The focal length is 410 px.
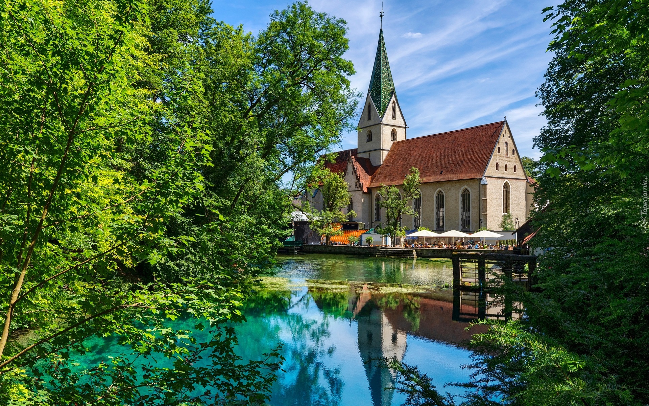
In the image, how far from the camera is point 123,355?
4.30 m

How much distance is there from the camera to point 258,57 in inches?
635

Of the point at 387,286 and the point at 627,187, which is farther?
the point at 387,286

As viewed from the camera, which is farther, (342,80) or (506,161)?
(506,161)

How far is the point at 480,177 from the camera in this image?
4284cm

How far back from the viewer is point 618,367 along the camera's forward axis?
9.00 ft

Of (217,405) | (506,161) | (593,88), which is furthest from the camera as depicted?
(506,161)

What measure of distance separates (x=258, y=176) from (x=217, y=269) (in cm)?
844

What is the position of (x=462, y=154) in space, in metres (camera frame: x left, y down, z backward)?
(-15.52, -5.47, -46.47)

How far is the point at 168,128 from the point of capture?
19.8 ft

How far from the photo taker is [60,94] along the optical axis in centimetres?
289

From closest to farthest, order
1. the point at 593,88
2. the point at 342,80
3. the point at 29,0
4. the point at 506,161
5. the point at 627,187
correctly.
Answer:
the point at 29,0 < the point at 627,187 < the point at 593,88 < the point at 342,80 < the point at 506,161

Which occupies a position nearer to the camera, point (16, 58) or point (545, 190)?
point (16, 58)

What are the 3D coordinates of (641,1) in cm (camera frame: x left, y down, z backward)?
(-233, -148, -303)

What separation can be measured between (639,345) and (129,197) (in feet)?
14.1

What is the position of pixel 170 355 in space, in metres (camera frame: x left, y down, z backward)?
(1.31, 1.30, -3.52)

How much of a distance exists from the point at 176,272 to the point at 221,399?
7.32 meters

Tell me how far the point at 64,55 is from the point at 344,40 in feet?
48.4

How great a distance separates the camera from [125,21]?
311 cm

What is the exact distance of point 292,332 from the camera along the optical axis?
13.1 meters

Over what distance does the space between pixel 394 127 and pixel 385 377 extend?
4983cm

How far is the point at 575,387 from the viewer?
216 cm

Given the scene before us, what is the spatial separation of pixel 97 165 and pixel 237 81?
11.7 meters
